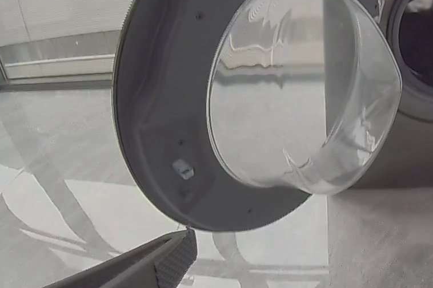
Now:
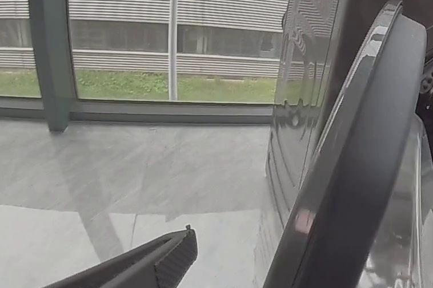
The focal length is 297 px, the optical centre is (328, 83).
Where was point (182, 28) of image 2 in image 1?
hidden
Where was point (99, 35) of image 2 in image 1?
hidden
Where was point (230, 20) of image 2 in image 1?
out of view
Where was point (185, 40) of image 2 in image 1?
hidden
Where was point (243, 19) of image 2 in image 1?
out of view
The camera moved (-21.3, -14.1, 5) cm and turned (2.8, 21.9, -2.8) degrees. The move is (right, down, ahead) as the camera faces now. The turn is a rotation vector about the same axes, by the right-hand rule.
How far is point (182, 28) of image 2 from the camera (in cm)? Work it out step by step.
In image 1: hidden, so can't triangulate
Estimated depth ≈ 104.6 cm
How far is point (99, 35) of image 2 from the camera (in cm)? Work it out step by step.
In image 1: hidden, so can't triangulate
Estimated depth ≈ 93.9 cm
